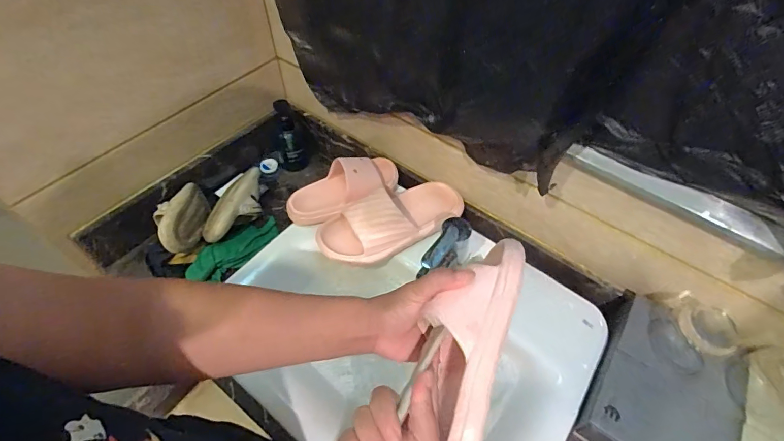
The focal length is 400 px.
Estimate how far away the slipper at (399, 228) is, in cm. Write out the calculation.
Edges: (325, 255), (449, 186)
Actual size across the line of sight ≈ 25.0 cm
Apparent size = sqrt((449 - 325)^2 + (255 - 186)^2) = 142 px
Distance from the camera = focal length * actual size / apparent size = 400 * 25.0 / 142 = 70.4 cm
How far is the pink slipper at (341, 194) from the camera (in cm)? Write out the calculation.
Edges: (286, 212), (395, 164)
Actual size across the line of sight ≈ 21.7 cm
Apparent size = sqrt((395 - 286)^2 + (212 - 164)^2) = 119 px
Distance from the camera = focal length * actual size / apparent size = 400 * 21.7 / 119 = 72.9 cm
